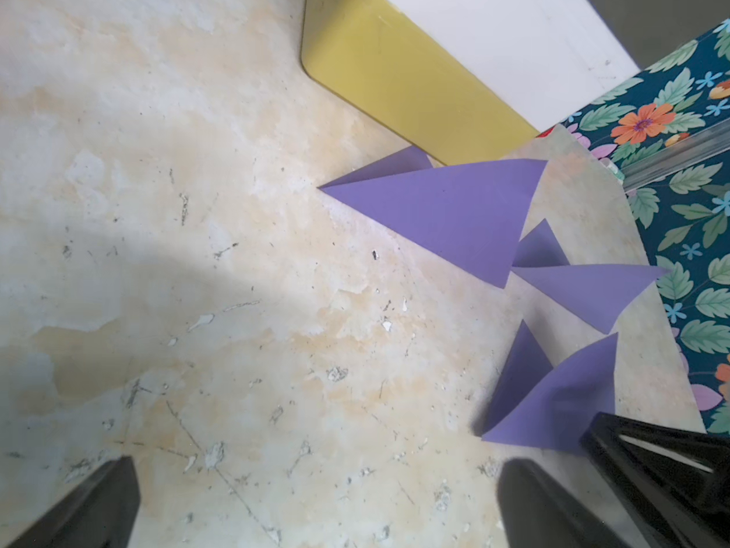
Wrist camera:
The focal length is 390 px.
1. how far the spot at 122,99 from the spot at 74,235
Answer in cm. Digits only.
7.6
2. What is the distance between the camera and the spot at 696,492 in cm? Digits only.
23.4
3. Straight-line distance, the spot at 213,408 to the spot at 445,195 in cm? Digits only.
18.9
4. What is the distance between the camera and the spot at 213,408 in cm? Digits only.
17.4
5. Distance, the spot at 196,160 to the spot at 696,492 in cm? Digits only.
32.0
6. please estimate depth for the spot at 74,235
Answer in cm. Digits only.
15.6
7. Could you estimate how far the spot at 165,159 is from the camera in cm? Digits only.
19.3
